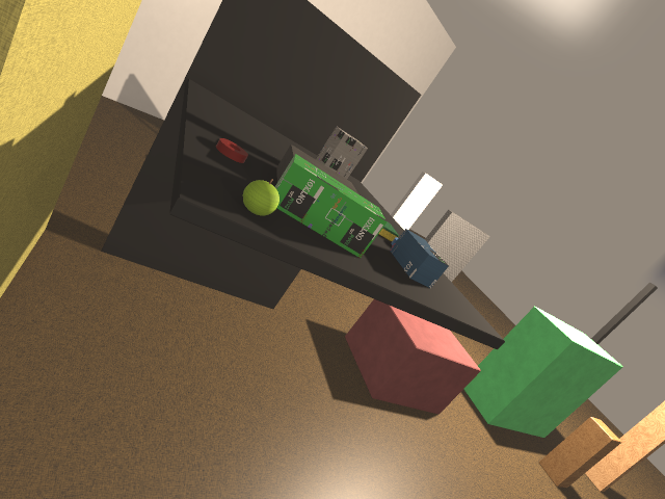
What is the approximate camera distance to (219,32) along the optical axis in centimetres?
134.8

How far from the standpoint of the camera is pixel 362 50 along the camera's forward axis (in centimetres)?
150.6

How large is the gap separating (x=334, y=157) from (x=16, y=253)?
0.911 m

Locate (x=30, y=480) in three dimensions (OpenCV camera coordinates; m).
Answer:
(-0.654, 0.501, 0.861)

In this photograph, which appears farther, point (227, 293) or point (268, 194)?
point (227, 293)

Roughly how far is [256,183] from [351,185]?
1.455ft

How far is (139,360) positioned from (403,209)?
2.030 metres

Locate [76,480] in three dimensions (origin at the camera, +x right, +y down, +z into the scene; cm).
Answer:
(-58.6, 52.9, 91.1)

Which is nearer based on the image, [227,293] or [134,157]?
[227,293]

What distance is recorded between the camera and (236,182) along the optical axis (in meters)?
0.752

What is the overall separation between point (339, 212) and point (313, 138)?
0.941 metres

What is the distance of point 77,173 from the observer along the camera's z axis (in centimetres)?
200.9

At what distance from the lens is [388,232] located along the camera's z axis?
1.105 m

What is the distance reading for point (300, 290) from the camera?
2387 millimetres

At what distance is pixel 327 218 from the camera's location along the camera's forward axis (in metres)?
0.777

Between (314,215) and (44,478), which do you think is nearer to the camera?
(314,215)

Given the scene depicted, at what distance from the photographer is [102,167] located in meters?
2.205

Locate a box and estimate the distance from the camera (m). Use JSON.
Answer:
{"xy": [418, 259], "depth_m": 0.915}
